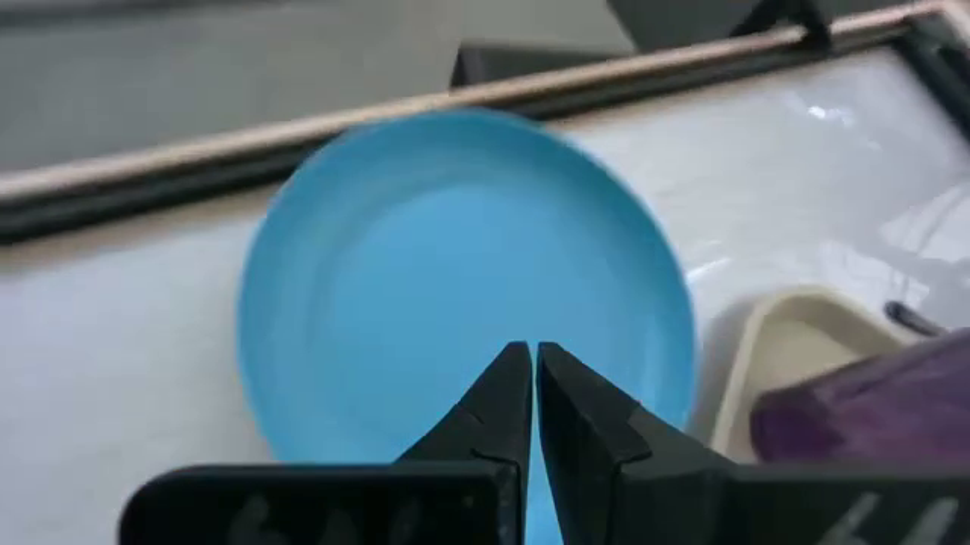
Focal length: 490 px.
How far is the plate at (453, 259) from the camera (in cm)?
28.2
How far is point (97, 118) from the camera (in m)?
1.132
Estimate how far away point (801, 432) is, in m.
0.273
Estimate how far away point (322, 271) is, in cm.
28.0
